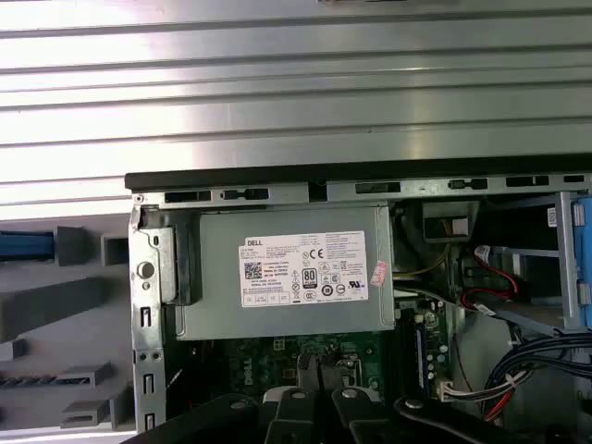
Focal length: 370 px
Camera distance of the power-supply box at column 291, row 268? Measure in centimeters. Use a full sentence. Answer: The power-supply box at column 291, row 268 is at a depth of 22.2 cm.
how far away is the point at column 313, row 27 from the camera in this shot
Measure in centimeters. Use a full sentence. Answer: From the lens, the point at column 313, row 27 is about 38.6 cm away.
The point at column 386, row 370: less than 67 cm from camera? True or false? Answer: true
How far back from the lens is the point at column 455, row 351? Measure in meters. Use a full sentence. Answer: The estimated depth of the point at column 455, row 351 from the camera is 0.366 m.
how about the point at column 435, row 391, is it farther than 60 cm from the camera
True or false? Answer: false
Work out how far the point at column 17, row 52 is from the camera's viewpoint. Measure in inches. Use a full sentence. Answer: In this image, the depth of the point at column 17, row 52 is roughly 14.9 in.
